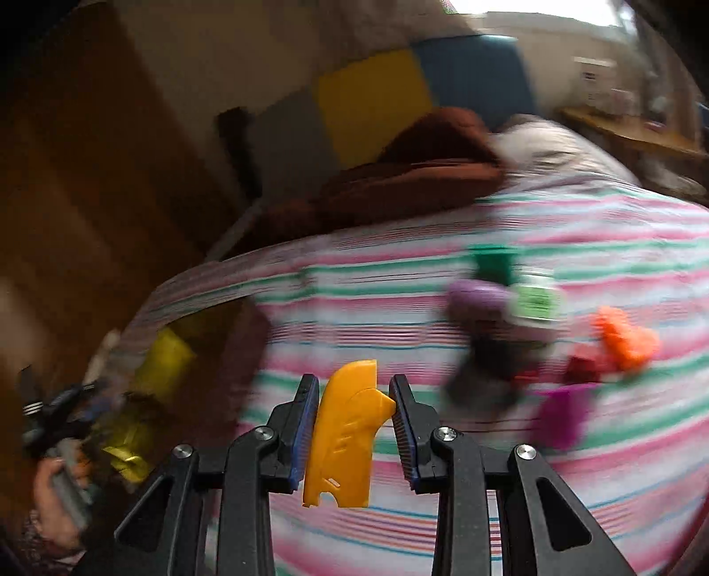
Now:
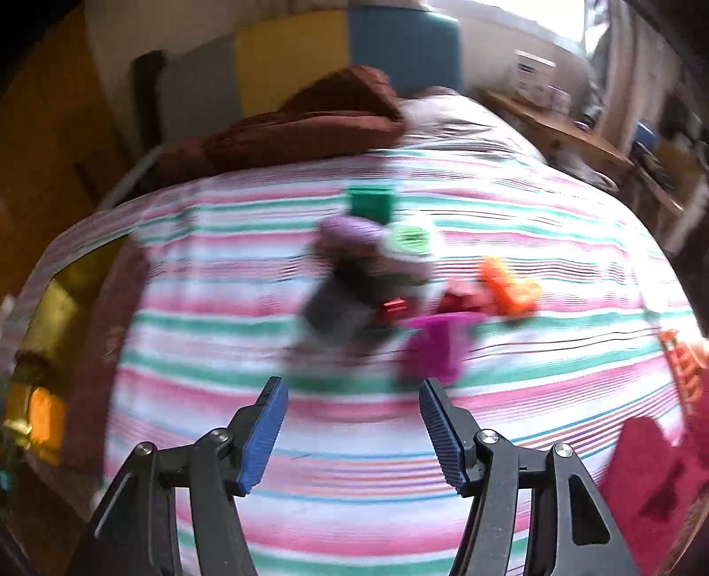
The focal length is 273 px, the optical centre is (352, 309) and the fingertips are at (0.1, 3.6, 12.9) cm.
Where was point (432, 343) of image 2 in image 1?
[556, 411]
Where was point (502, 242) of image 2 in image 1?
[615, 290]
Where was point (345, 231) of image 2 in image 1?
[474, 297]
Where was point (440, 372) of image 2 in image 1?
[560, 440]
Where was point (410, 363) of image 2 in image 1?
[536, 430]
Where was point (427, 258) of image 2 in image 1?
[553, 324]
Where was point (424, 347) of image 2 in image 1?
[550, 415]
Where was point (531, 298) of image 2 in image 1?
[645, 351]
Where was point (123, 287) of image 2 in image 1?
[246, 345]
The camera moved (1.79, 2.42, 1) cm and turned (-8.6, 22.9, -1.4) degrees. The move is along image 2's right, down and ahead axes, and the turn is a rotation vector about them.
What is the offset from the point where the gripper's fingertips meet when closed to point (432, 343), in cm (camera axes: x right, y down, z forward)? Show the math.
In image 1: (556, 411)
Lens distortion: too large to triangulate
Depth ≈ 17.3 cm
Right of the camera = (x − centre x) × depth ÷ focal length = (432 − 352) × 17.3 ÷ 273 = 5.1 cm
Down from the camera = (y − centre y) × depth ÷ focal length = (343 − 309) × 17.3 ÷ 273 = 2.2 cm
From the fingertips = (right, down, depth) − fingertips = (5.1, 2.2, 17.3) − (0.1, 3.6, 12.9) = (5.0, -1.4, 4.4) cm
Between the fingers? no
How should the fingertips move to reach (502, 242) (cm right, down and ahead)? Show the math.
In image 1: (615, 290)
Lens distortion: too large to triangulate
Depth ≈ 26.0 cm
Right of the camera ≈ 16.4 cm
Down from the camera ≈ -7.3 cm
From the fingertips = (right, down, depth) − fingertips = (16.4, -7.3, 26.0) − (0.1, 3.6, 12.9) = (16.3, -10.9, 13.1) cm
Between the fingers? no
